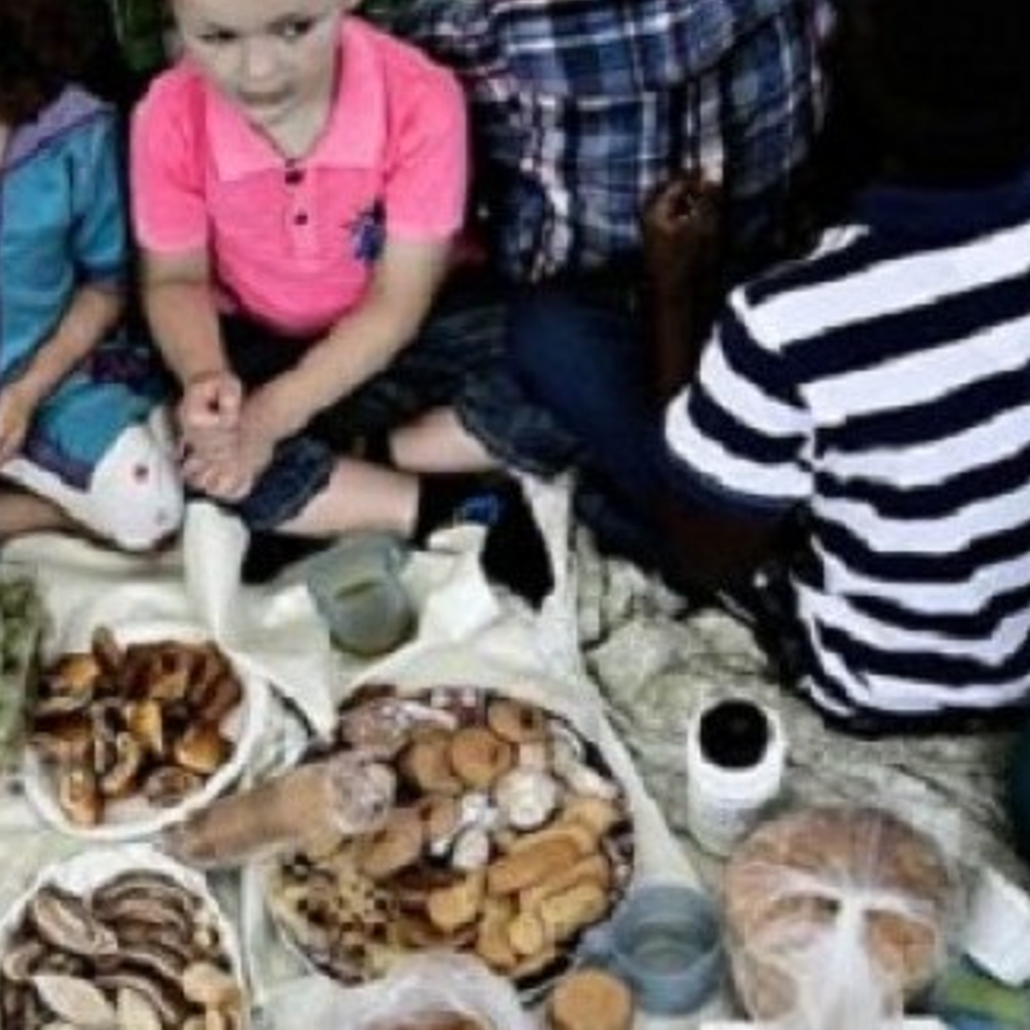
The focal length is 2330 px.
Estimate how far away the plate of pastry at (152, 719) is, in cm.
208.2
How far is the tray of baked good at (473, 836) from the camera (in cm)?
196.4
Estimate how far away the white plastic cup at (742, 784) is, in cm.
191.6
